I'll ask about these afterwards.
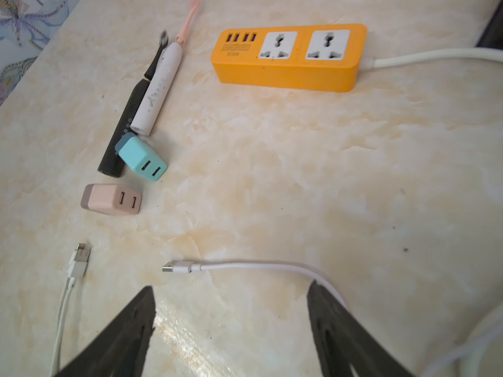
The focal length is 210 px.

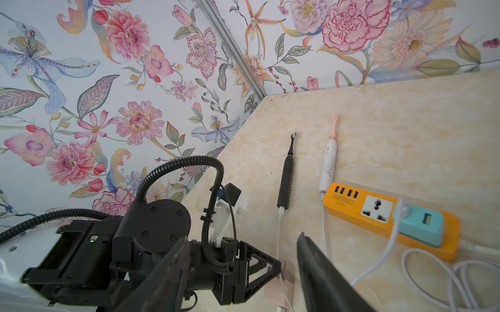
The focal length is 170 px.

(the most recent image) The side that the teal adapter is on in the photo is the right.
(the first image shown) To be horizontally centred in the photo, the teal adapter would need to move right.
